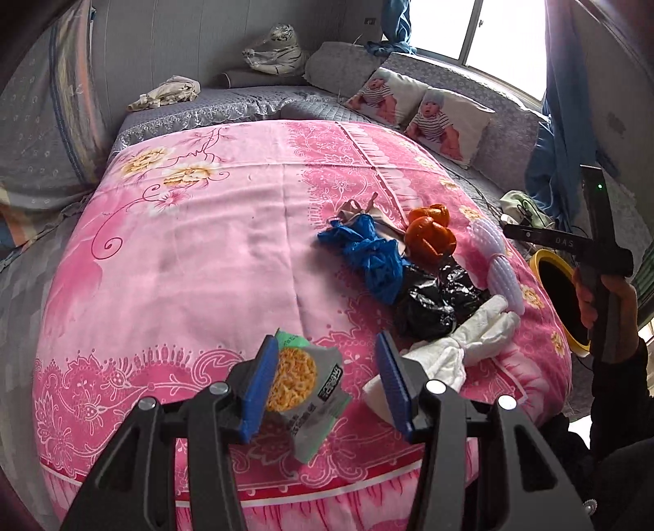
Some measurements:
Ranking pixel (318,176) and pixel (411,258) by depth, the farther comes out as pixel (318,176).
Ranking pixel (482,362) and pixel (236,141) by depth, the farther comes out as pixel (236,141).
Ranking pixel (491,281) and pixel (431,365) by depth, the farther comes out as pixel (491,281).
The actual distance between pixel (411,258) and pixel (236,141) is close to 39.1 cm.
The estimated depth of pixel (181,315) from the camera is 19.5 cm.
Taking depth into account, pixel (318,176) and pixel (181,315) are 27.8 cm apart.
